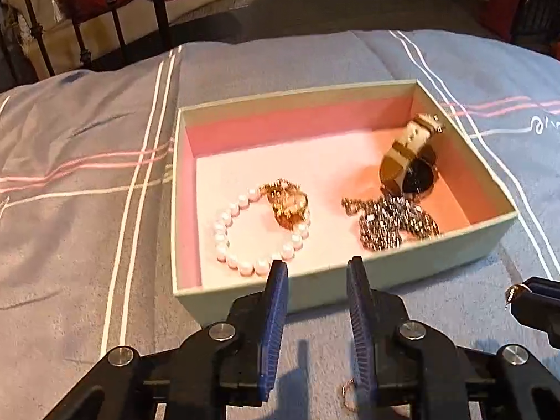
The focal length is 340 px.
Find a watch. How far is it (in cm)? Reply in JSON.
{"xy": [400, 166], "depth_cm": 21.9}
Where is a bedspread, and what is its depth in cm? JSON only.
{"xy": [58, 223], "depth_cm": 23.1}
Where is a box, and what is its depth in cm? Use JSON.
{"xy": [326, 141], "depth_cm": 29.0}
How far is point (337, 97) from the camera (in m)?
0.268
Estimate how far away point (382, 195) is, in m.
0.253
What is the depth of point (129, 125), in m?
0.319
